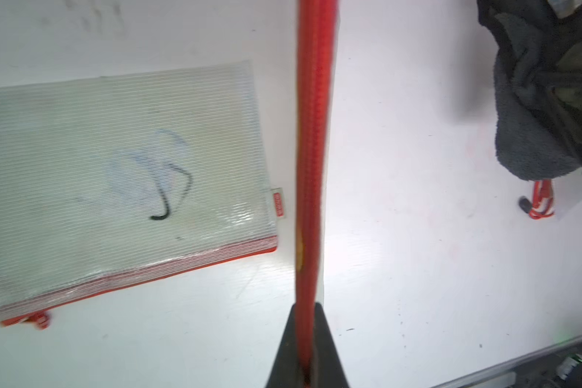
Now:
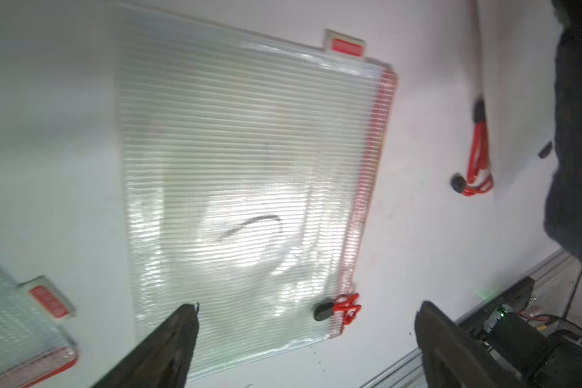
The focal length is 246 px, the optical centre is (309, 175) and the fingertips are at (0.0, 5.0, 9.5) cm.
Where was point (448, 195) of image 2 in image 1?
[517, 212]
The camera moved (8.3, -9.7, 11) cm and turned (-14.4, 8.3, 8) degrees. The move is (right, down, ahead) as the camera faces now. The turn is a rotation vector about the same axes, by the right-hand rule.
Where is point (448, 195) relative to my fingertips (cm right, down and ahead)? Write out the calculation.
Match in image 1: (517, 212)
Lens distortion: small
Without the rotation = (517, 212) rotated by (14.4, -8.3, -8) degrees = (462, 125)
Disparity in y = 125 − 195 = -70 px
Pixels from centre = 125 − 175 = -50 px
Depth = (focal length × move down − pixels from centre × move ahead) / disparity = (246 × (-9.7) − (-50) × 11) / (-70) = (-2386.2 − (-550)) / (-70) = -1836.2 / (-70) = 26.2 cm
Right of the camera ≈ 14.9 cm
Down from the camera ≈ 2.0 cm
From the fingertips = (right, down, depth) − fingertips = (14.9, 2.0, 26.2) − (0.0, 5.0, 9.5) = (14.9, -3.0, 16.7) cm
Between the fingers? no
